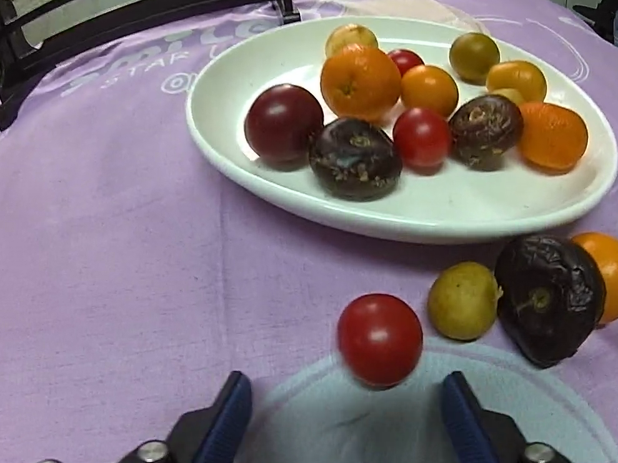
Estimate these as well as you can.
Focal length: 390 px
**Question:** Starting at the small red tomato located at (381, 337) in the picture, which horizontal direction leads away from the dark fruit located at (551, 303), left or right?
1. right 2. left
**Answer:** 2

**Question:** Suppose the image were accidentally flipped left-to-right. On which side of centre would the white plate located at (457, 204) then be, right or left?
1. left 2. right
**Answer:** 1

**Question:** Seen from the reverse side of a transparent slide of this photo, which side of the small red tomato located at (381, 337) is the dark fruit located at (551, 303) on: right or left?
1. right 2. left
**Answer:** 2

